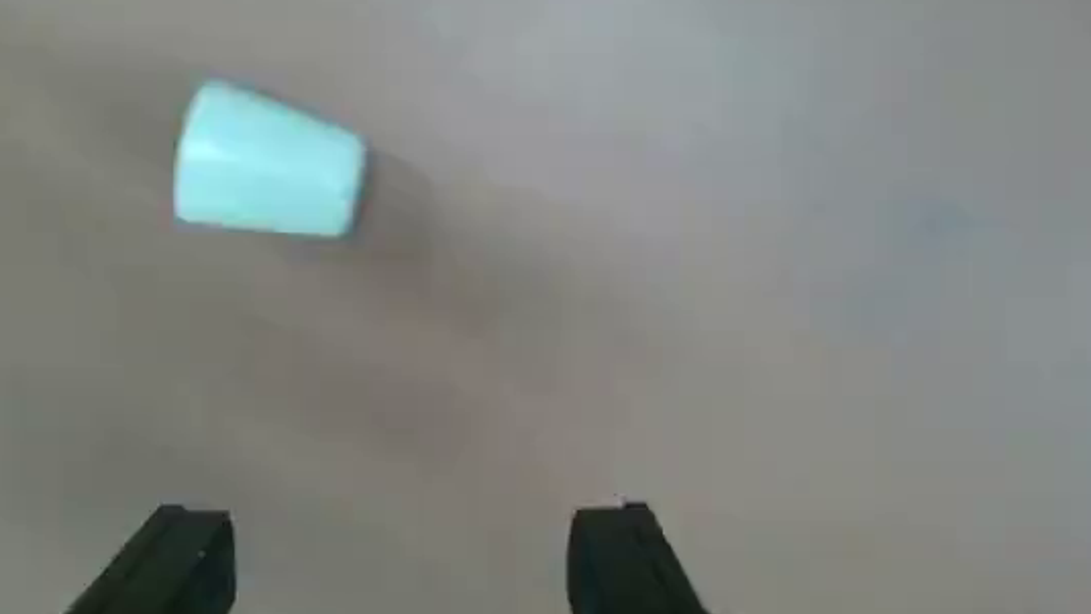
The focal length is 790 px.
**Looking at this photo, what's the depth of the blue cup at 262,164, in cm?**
The depth of the blue cup at 262,164 is 39.1 cm.

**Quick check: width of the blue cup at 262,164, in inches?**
The blue cup at 262,164 is approximately 3.5 in in width.

